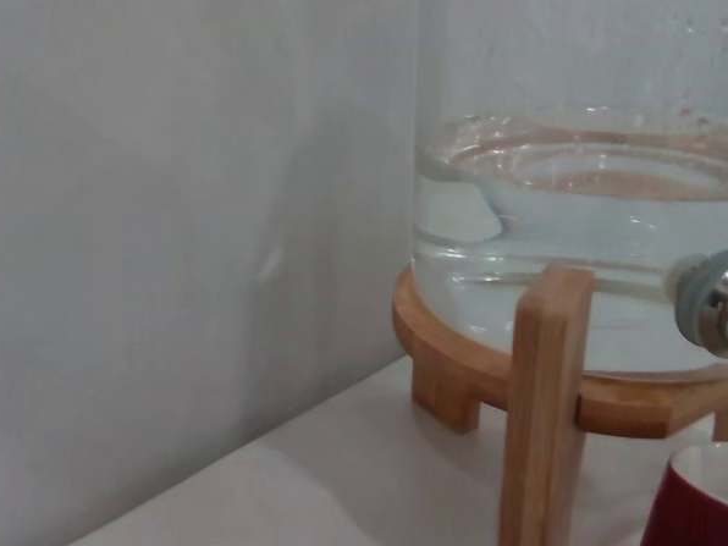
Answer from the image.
Checking: how far is the point at column 529, row 255 from my camera right now, in m? -> 0.229
How far is the point at column 241, row 415 from where the picture was taken, in m? -> 0.372
From where the camera sits, does the point at column 542, row 459 lie nearer than the point at column 338, row 247? -> yes
Check whether the point at column 38, row 138 lies at a greater depth than the point at column 196, row 398. -> no
How far are the point at column 529, row 255 and the point at column 542, row 459 from each other, in m? -> 0.060
The point at column 109, row 314 — depth, in m? -> 0.303
distance from the point at column 241, row 415 to the point at column 38, row 138, in m? -> 0.171
